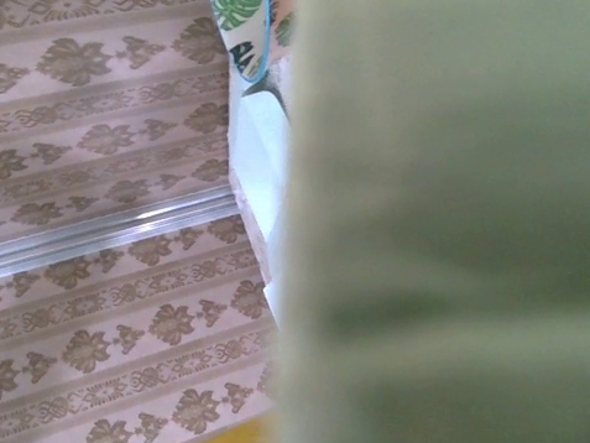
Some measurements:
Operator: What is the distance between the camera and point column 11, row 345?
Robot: Around 734 mm.
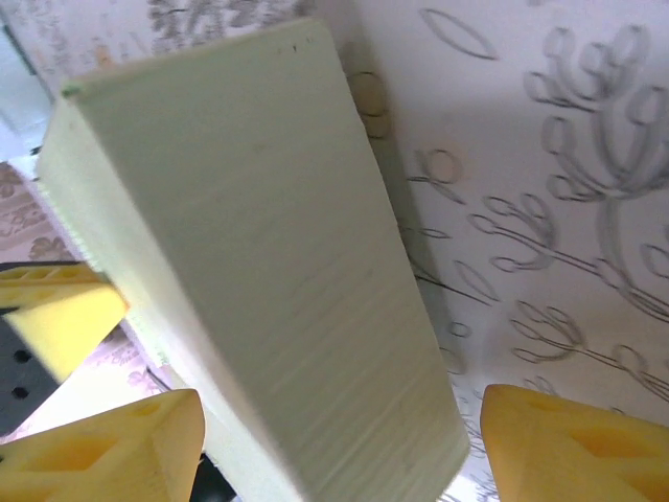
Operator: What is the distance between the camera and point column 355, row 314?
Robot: Around 79 mm.
